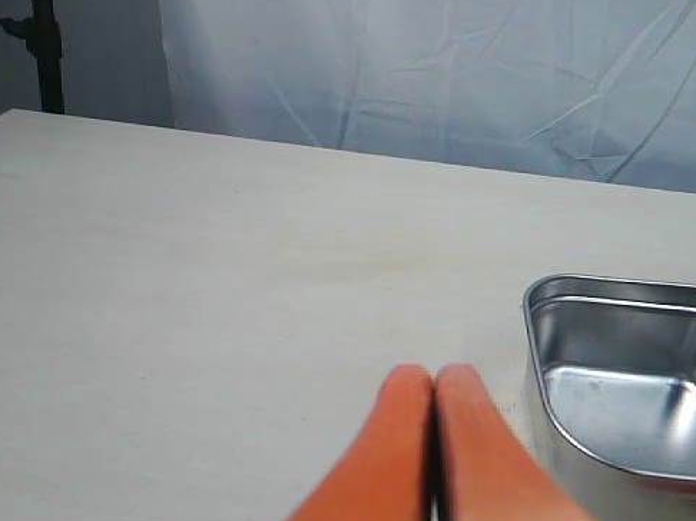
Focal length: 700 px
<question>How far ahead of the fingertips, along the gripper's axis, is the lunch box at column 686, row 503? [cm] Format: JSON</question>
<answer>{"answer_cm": 13.8}</answer>
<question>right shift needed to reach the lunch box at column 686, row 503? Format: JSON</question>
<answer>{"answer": true}</answer>
